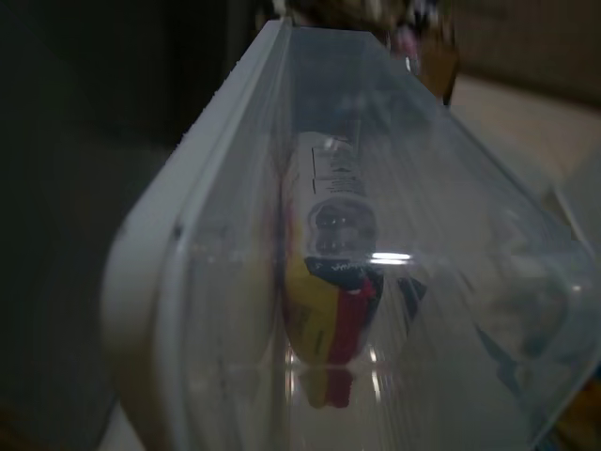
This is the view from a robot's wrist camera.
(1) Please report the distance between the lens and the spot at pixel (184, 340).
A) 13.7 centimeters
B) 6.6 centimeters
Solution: B
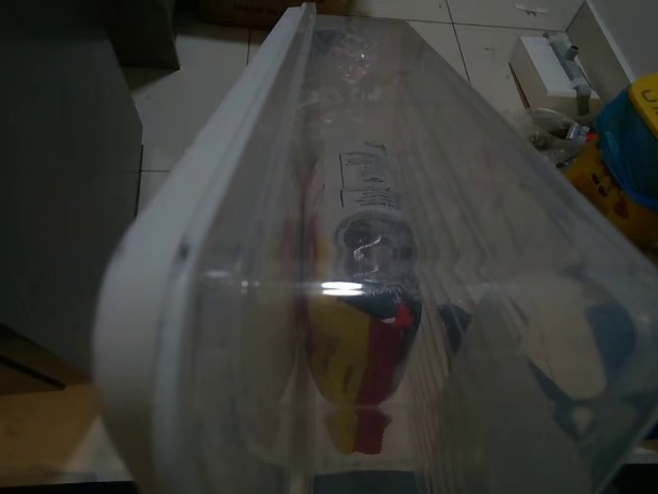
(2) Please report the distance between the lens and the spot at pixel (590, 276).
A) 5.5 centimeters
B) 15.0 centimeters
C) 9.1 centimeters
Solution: C
